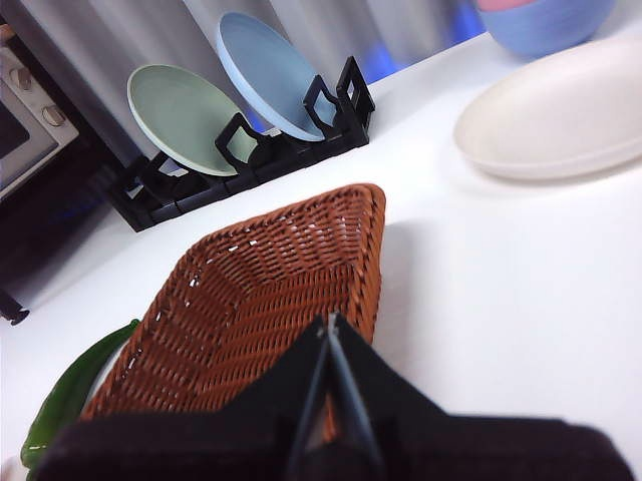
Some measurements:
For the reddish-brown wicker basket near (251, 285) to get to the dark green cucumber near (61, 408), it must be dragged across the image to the left.
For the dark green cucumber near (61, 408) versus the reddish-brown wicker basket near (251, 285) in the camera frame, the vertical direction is down.
